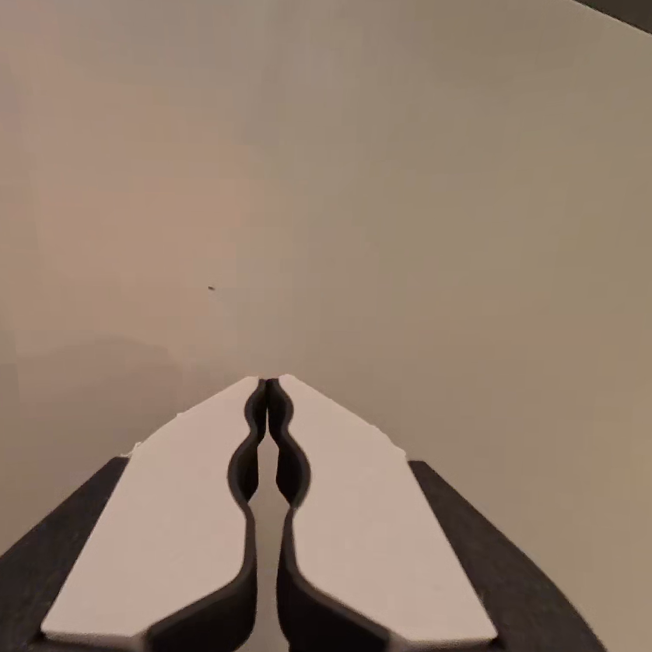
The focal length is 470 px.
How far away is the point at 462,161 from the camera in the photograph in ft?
0.86

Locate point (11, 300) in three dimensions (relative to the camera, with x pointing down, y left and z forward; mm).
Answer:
(-9, 132, 188)

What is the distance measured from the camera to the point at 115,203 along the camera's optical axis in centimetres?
21.8

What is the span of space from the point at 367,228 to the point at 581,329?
10.6 cm

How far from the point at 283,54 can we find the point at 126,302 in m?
0.16

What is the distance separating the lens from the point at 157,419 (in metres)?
0.18

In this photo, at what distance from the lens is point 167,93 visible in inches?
9.92

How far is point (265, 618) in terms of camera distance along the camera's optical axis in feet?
0.49

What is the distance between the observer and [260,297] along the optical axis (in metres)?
0.21

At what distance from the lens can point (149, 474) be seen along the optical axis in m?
0.08

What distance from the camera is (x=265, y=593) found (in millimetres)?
153

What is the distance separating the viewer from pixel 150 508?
0.243ft

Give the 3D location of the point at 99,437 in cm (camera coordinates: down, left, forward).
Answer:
(4.4, 8.8, 16.8)

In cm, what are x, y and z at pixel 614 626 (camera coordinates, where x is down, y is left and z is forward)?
(11.4, -10.8, 17.1)
